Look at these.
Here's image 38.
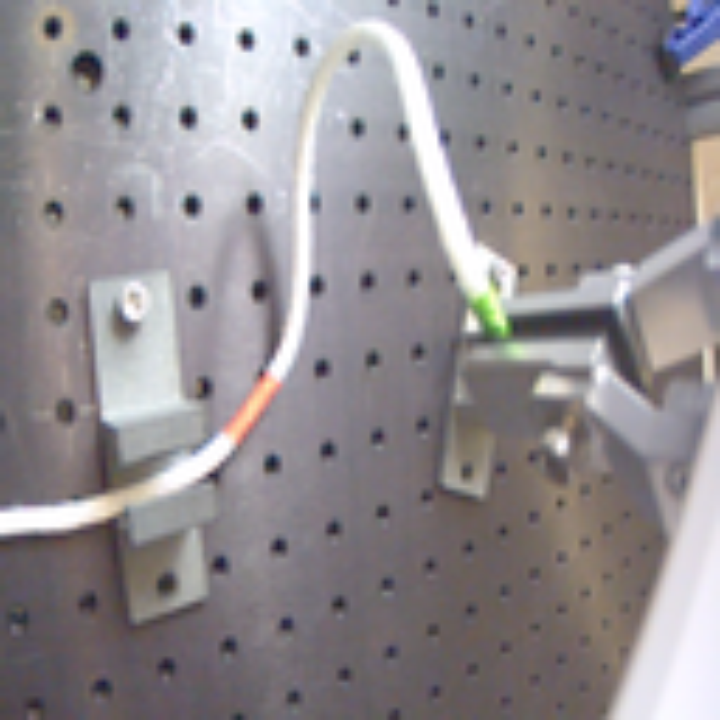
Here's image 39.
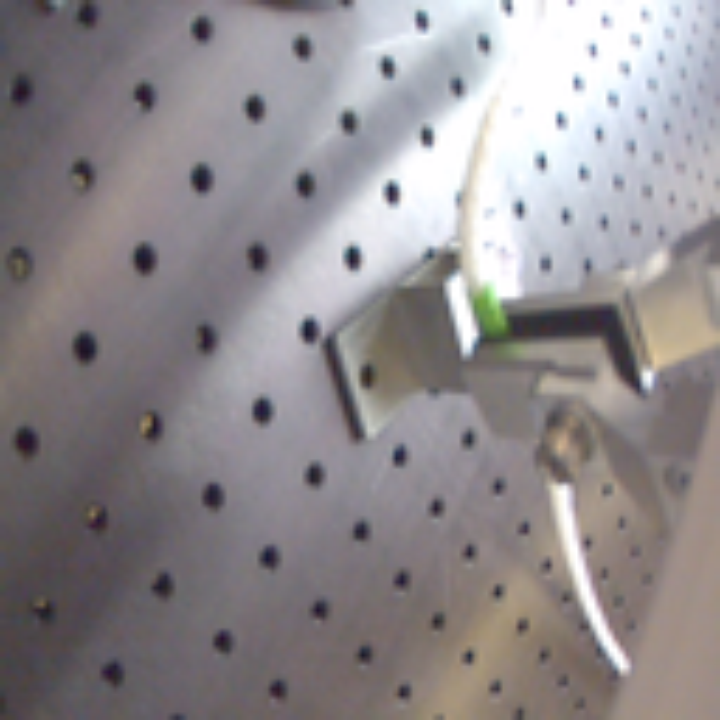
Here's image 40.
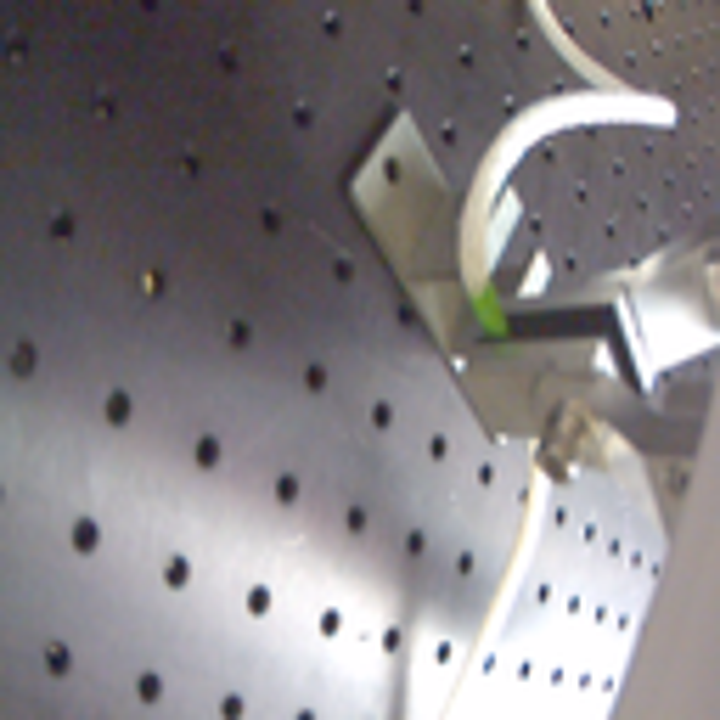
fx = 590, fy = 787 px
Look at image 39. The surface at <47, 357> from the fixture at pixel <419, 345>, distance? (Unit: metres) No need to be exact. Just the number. 0.12
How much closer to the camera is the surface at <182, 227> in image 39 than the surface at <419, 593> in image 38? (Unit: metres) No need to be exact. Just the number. 0.10
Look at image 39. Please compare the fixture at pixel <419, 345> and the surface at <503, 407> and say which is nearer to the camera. surface at <503, 407>
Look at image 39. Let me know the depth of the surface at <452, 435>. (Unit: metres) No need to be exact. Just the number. 0.22
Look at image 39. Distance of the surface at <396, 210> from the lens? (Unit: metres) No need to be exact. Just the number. 0.20
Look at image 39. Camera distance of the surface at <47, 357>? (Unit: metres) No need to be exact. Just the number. 0.14
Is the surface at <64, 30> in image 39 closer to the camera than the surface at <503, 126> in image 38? Yes
